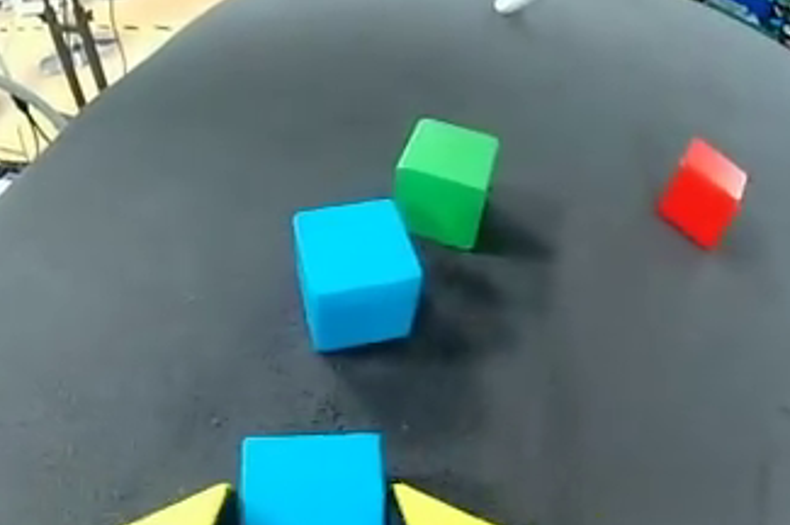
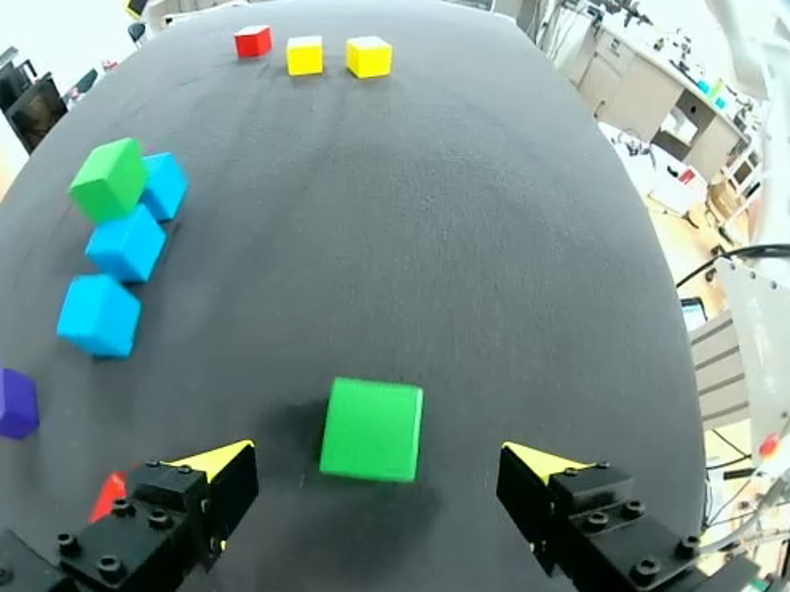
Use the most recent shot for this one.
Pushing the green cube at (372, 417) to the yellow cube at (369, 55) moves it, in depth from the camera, farther
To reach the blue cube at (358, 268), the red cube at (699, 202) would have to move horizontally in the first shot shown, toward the left.
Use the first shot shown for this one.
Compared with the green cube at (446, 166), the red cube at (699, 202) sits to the right in the photo.
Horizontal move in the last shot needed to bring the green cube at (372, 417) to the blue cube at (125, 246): left.
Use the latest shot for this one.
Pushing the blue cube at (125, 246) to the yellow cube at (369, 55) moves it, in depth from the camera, farther
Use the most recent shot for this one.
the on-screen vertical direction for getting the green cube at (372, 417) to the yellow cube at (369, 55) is up
